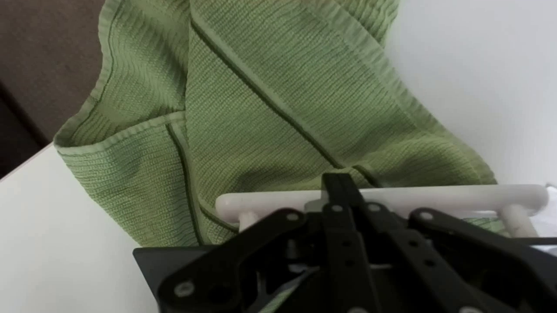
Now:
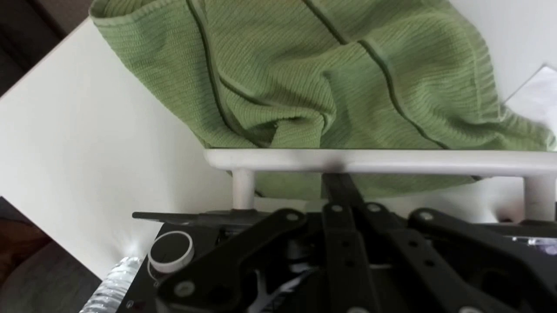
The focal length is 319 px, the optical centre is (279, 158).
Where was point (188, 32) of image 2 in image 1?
[166, 157]
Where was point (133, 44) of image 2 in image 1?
[101, 173]
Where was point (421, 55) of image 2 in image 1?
[423, 179]
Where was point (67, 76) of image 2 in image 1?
[22, 202]
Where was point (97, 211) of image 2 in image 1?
out of view
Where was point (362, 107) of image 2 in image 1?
hidden
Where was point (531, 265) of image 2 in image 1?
on the gripper
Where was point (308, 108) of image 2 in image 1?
hidden
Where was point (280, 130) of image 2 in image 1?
hidden
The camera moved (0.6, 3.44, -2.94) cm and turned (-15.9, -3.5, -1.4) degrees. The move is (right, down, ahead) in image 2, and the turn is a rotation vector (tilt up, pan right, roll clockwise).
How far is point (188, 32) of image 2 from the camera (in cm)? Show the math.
Same point in image 1: (166, 157)
Lens distortion: small
Without the rotation = (166, 157) rotated by (15.9, 3.5, 1.4) degrees = (185, 64)
Parallax in y = 64 - 32 = 32 px
Pixels from centre = 64 - 158 = -94 px
Depth = (focal length * move down - pixels from centre * move ahead) / parallax = (319 * 3.44 - (-94) * (-2.94)) / 32 = (1097.36 - 276.36) / 32 = 821 / 32 = 25.7 cm
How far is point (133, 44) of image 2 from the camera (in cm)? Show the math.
Same point in image 1: (101, 173)
Lens distortion: small
Without the rotation = (101, 173) rotated by (15.9, 3.5, 1.4) degrees = (122, 80)
Parallax in y = 80 - 44 = 36 px
Pixels from centre = 80 - 158 = -78 px
Depth = (focal length * move down - pixels from centre * move ahead) / parallax = (319 * 3.44 - (-78) * (-2.94)) / 36 = (1097.36 - 229.32) / 36 = 868.04 / 36 = 24.1 cm
